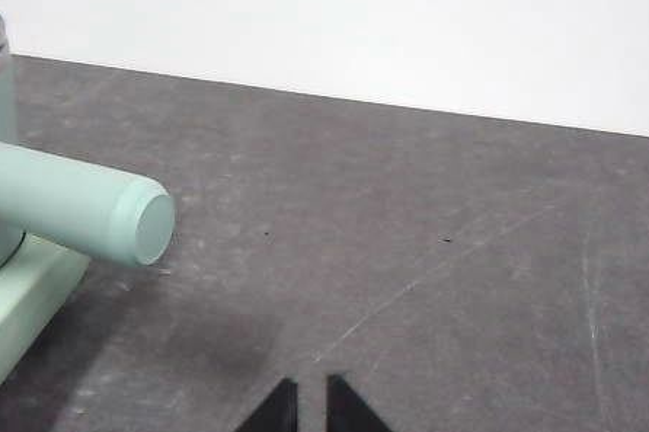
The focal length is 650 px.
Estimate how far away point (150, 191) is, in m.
0.217
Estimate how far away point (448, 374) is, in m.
0.339
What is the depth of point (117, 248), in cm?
21.2
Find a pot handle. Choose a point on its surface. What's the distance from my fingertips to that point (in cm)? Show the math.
Where the fingertips would meet: at (315, 399), depth ≈ 12.3 cm
Pot handle: at (53, 197), depth ≈ 21.6 cm
Ahead = object depth - fingertip depth = 21.6 - 12.3 = 9.3 cm
Right of the fingertips ≈ -8.5 cm
Down from the fingertips ≈ -4.5 cm
Distance = √(ahead² + right² + down²) = √(9.3² + (-8.5)² + (-4.5)²) = 13.4 cm
